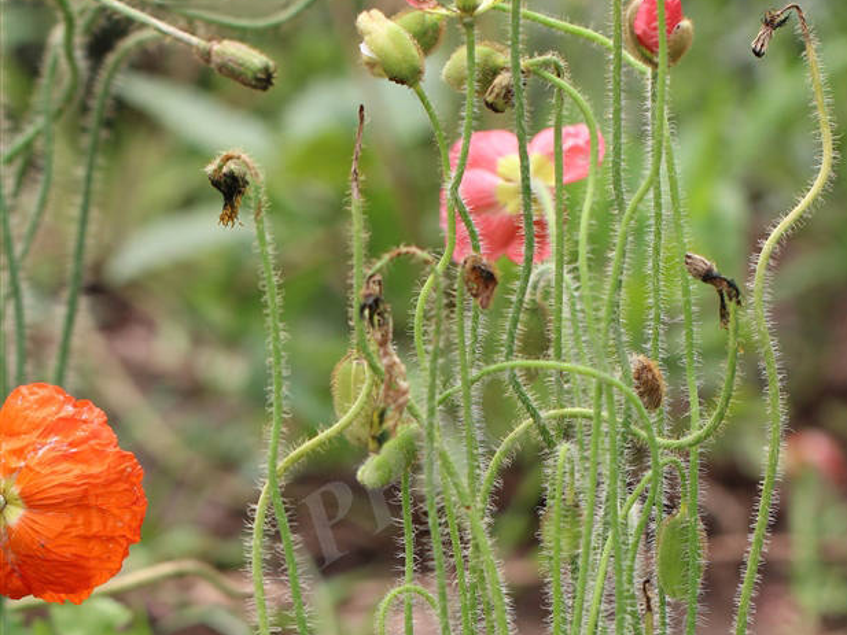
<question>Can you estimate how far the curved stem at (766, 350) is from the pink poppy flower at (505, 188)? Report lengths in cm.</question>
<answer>9</answer>
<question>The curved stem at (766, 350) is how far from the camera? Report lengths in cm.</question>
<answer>55</answer>
